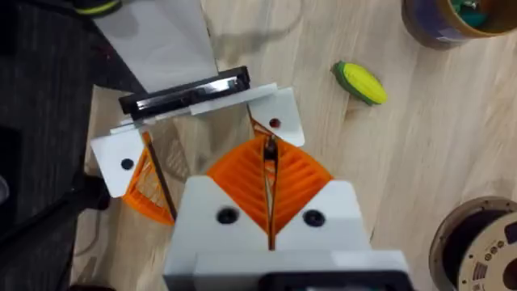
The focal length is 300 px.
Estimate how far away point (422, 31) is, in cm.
44.2
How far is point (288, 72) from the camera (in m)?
0.428
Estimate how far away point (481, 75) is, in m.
0.464
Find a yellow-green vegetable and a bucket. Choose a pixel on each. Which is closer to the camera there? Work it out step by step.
Yellow-green vegetable: at (361, 82), depth ≈ 41.2 cm
Bucket: at (452, 20), depth ≈ 36.1 cm
Depths: 36.1 < 41.2
Closer to the camera: bucket
